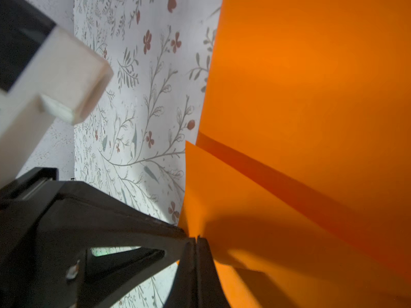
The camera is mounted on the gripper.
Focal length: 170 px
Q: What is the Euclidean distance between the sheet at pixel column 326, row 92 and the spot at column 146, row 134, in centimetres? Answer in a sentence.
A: The Euclidean distance from the sheet at pixel column 326, row 92 to the spot at column 146, row 134 measures 13.7cm.
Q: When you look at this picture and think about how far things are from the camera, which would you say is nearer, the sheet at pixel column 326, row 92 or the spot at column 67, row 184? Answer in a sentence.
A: Between the spot at column 67, row 184 and the sheet at pixel column 326, row 92, the nearer to the camera turns out to be the sheet at pixel column 326, row 92.
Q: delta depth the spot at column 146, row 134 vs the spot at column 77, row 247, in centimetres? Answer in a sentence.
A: The distance from the camera to the spot at column 146, row 134 exceeds that to the spot at column 77, row 247 by 8.1cm.
